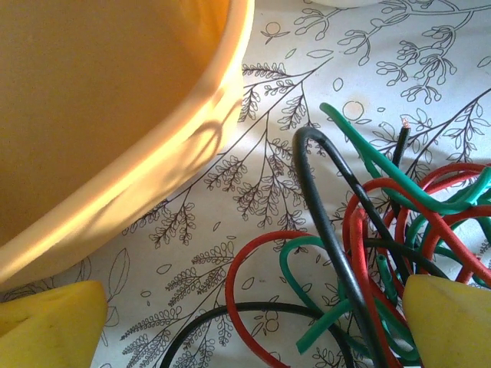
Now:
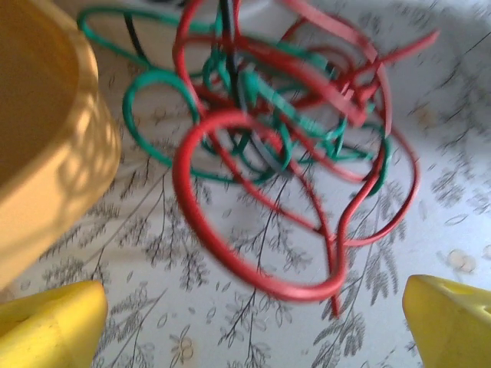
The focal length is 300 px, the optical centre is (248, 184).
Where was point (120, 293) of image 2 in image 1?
[205, 242]
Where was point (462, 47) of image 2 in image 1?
out of view
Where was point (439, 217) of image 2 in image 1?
out of view
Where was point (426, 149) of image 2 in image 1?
out of view
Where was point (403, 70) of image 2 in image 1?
out of view
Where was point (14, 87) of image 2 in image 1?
out of view
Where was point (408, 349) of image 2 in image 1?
out of view
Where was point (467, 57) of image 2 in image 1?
out of view
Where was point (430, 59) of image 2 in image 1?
out of view
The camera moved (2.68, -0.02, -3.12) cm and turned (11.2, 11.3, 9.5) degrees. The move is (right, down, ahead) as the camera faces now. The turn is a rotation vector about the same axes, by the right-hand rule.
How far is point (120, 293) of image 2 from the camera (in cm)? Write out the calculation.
Match in image 1: (205, 242)
Lens distortion: small
Corrected for the turn = (205, 242) rotated by (-11.2, -11.3, -9.5) degrees = (154, 323)
Shift in x = 154 - 120 = 34 px
Pixels from centre = 154 - 248 = -94 px
Depth = (focal length * move right - pixels from centre * move ahead) / shift = (300 * 2.68 - (-94) * (-3.12)) / 34 = (804 - 293.28) / 34 = 510.72 / 34 = 15.0 cm
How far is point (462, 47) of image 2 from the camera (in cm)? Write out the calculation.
Match in image 1: out of view, so can't triangulate
Estimated depth: about 20.7 cm
